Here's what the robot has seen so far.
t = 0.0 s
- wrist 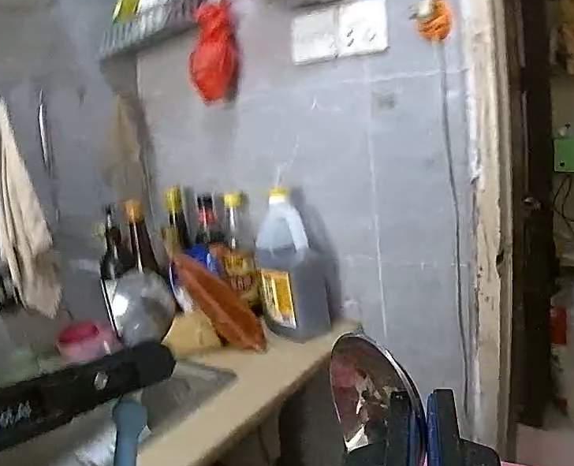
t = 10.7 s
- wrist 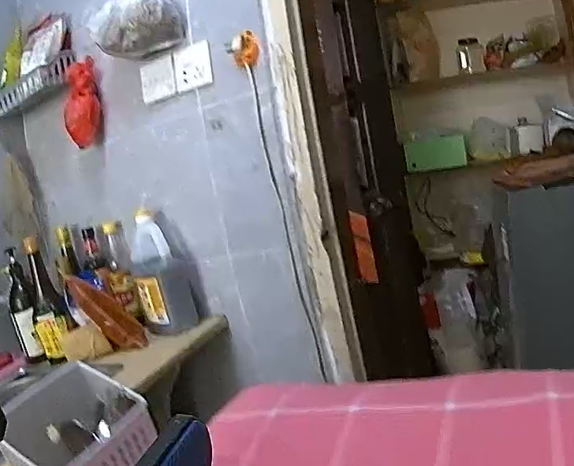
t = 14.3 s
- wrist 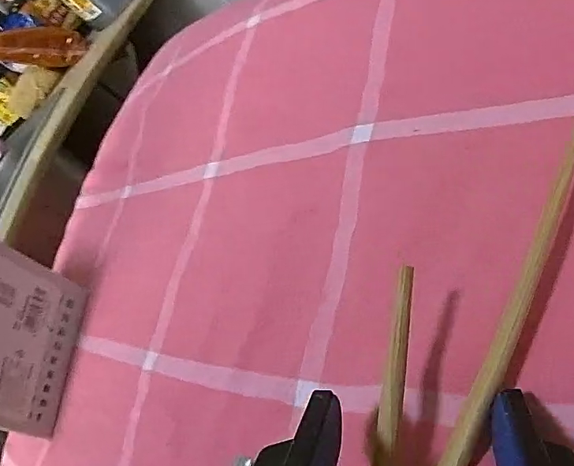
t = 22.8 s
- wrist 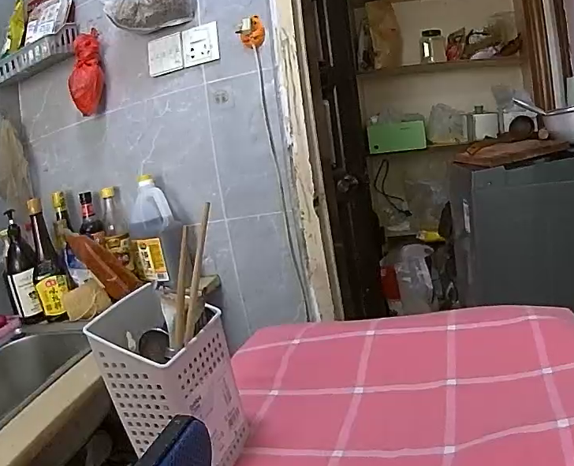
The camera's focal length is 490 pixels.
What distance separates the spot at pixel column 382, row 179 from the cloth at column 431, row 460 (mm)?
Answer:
1991 millimeters
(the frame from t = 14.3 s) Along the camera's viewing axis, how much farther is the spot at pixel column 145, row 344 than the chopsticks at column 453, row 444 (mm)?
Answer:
133 millimeters
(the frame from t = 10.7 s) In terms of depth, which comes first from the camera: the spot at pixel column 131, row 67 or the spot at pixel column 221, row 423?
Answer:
the spot at pixel column 221, row 423
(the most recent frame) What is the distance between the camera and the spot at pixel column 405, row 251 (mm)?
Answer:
1947 millimeters
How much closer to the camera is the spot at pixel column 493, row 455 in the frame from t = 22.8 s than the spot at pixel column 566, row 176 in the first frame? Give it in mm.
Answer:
1373 millimeters
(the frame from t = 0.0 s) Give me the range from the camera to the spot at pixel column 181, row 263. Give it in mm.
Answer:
749 millimeters
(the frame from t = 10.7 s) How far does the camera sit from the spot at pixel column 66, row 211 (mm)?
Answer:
1138 millimeters
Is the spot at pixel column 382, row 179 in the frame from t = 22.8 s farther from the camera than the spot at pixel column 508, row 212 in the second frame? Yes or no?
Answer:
yes
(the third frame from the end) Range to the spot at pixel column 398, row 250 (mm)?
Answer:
1656 millimeters
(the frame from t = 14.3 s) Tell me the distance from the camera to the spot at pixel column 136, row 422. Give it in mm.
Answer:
216 millimeters
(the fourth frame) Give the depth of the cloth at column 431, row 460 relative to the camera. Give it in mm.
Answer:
363 millimeters
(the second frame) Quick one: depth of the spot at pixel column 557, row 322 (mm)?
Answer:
1087 millimeters
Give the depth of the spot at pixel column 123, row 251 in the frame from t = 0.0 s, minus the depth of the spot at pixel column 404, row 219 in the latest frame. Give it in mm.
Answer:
-1353 millimeters
